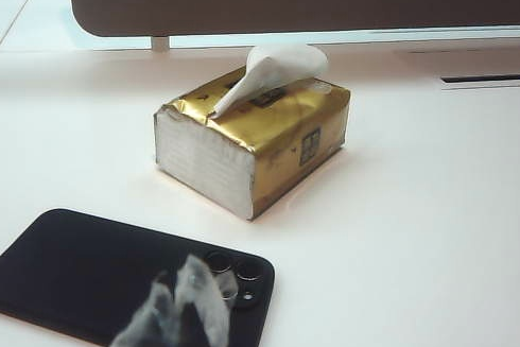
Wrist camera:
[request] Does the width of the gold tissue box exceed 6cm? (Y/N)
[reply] Y
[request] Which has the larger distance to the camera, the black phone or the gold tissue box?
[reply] the gold tissue box
